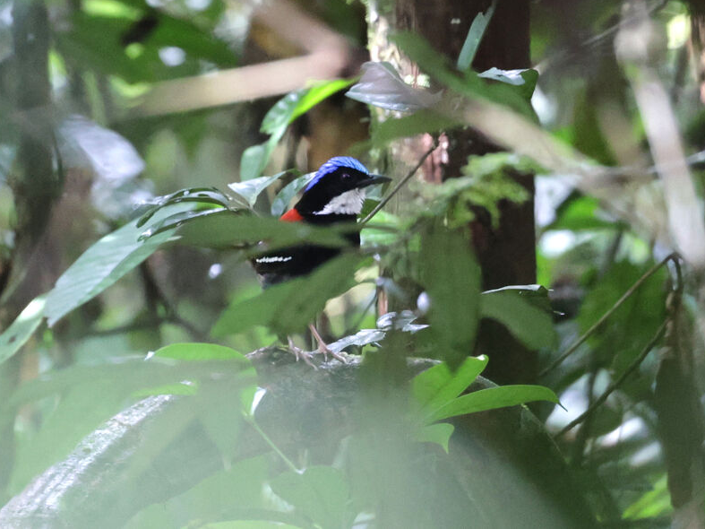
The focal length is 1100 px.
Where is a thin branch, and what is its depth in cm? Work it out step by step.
Pixel: (608, 313)
Opposite edges: (539, 376), (674, 253)
Apparent size = sqrt((674 - 539)^2 + (376 - 253)^2) = 183 px
Actual size ≈ 12.6 cm
Distance = focal length * actual size / apparent size = 1100 * 12.6 / 183 = 75.7 cm
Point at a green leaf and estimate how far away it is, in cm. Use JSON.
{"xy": [74, 289], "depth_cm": 75.9}
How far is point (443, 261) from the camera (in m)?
0.48
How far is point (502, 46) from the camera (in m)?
0.83
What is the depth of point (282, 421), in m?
0.70
